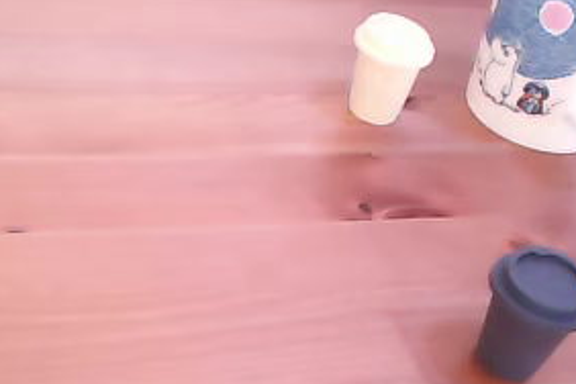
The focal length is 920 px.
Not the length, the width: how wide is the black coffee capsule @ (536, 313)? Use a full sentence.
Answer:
The black coffee capsule @ (536, 313) measures 31 mm across.
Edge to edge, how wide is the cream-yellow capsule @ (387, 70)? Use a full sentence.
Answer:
The estimated width of the cream-yellow capsule @ (387, 70) is 30 mm.
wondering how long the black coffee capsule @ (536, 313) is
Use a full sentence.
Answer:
From one end to the other, the black coffee capsule @ (536, 313) is roughly 48 mm.
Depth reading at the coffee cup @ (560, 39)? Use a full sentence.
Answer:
The camera sees the coffee cup @ (560, 39) at a depth of 408 mm.
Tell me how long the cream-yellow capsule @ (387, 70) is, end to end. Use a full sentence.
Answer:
The longest visible dimension of the cream-yellow capsule @ (387, 70) is 46 mm.
